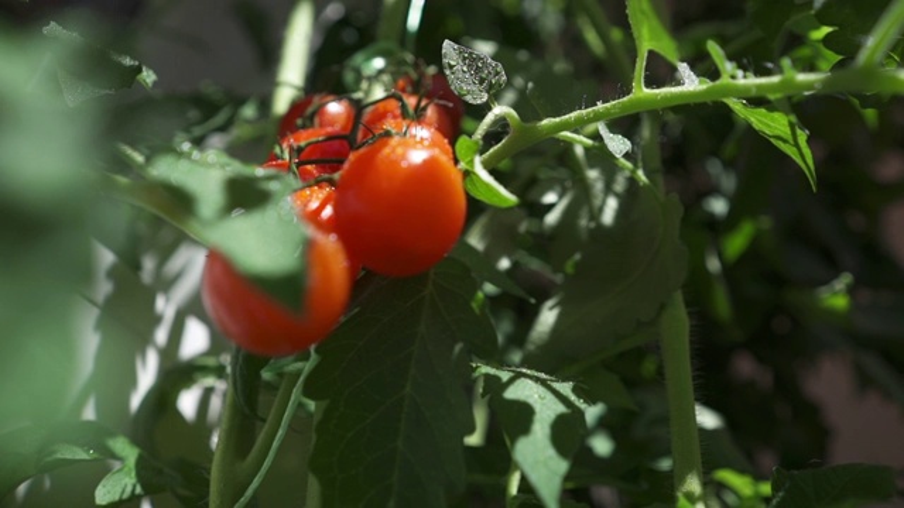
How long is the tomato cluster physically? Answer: Roughly 7.0 centimetres.
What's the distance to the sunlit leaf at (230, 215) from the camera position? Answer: Somewhere near 29.6 centimetres.
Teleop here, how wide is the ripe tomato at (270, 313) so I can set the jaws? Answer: About 2.8 centimetres, judging by the image.
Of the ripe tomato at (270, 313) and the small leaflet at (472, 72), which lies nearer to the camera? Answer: the ripe tomato
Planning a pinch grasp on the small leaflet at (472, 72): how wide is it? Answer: 1.1 centimetres
